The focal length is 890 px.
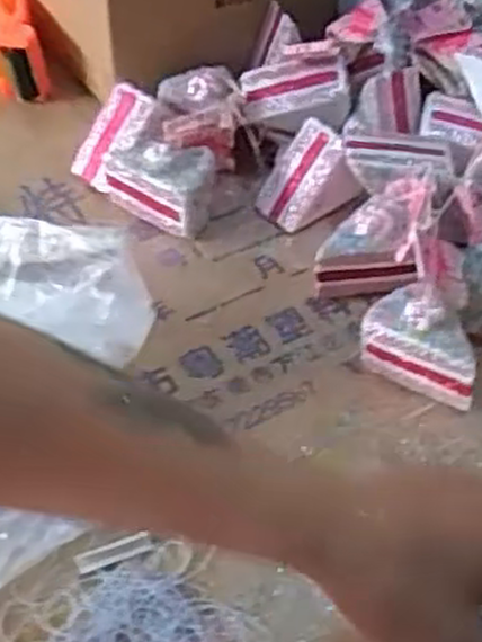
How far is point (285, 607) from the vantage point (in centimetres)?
51.4

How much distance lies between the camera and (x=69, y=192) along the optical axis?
0.794 meters

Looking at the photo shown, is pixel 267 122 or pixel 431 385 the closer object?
pixel 431 385

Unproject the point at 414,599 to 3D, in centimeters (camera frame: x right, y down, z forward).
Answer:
(7.3, 11.7, 35.9)

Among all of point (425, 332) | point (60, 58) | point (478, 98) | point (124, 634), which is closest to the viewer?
point (124, 634)

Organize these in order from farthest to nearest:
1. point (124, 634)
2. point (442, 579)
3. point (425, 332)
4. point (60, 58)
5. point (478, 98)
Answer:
point (60, 58) → point (478, 98) → point (425, 332) → point (124, 634) → point (442, 579)

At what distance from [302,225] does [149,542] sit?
0.319m

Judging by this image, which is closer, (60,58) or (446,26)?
(446,26)

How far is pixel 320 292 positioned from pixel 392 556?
36.2 centimetres

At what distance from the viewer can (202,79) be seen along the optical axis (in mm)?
794

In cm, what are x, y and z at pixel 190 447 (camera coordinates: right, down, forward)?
(-2.0, 5.3, 37.0)

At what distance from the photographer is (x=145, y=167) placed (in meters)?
0.730

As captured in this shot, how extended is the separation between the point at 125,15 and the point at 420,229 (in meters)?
0.411

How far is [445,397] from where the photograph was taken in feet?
2.001

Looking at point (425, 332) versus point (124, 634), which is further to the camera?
point (425, 332)

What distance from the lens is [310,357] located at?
66.7cm

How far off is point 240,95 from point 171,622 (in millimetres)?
463

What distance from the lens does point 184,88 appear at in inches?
31.35

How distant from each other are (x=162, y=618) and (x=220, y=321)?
0.835ft

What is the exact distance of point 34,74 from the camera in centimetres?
87.0

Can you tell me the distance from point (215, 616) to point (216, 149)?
0.406 m

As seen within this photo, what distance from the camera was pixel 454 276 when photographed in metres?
0.639

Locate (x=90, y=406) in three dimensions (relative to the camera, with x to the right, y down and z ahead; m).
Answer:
(-0.059, 0.035, 0.366)
